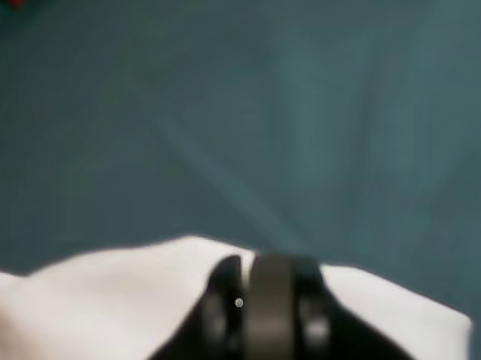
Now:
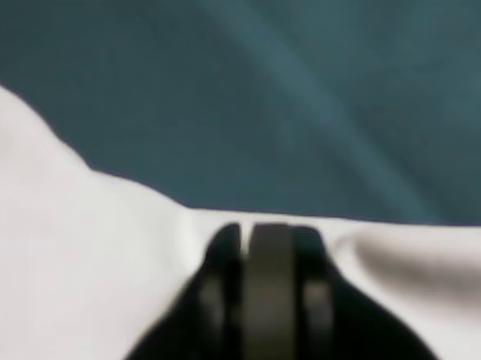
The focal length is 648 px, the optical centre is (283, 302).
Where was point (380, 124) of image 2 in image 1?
[376, 257]
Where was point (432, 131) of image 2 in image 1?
[407, 258]
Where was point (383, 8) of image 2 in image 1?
[377, 185]
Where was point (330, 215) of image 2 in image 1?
hidden
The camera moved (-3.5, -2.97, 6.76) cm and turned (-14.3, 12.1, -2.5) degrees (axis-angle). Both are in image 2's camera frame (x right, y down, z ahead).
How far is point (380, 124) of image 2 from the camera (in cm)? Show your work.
In image 1: (376, 257)
Lens distortion: small
With the camera's turn undone = (376, 257) rotated by (14.3, -12.1, 2.5) degrees = (245, 90)
Parallax in x = 245 - 380 = -135 px
Pixels from centre = 245 - 283 = -38 px
Depth = (focal length × move right - pixels from centre × move ahead) / parallax = (648 × (-3.5) - (-38) × 6.76) / (-135) = (-2268 - (-256.88)) / (-135) = -2011.12 / (-135) = 14.9 cm
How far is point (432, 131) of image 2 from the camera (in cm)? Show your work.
In image 1: (407, 258)
Lens distortion: small
With the camera's turn undone = (407, 258) rotated by (14.3, -12.1, 2.5) degrees = (276, 94)
Parallax in x = 276 - 432 = -156 px
Pixels from centre = 276 - 283 = -7 px
Depth = (focal length × move right - pixels from centre × move ahead) / parallax = (648 × (-3.5) - (-7) × 6.76) / (-156) = (-2268 - (-47.32)) / (-156) = -2220.68 / (-156) = 14.2 cm
